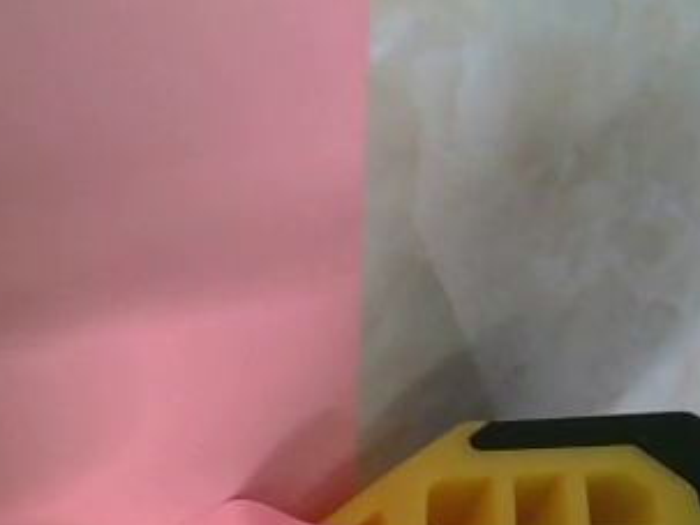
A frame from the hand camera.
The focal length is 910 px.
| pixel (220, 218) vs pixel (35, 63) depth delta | 2.2 centimeters |
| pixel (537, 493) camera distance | 13.4 centimeters |
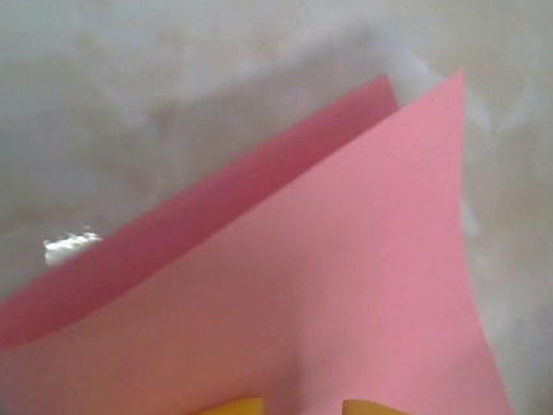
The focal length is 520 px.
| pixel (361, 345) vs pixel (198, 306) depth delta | 2.0 centimeters |
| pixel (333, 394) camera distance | 10.2 centimeters |
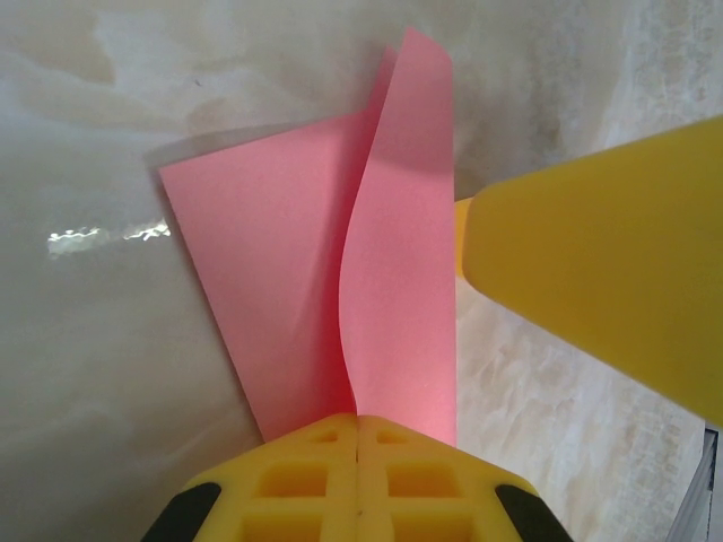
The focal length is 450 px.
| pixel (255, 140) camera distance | 8.2 centimeters |
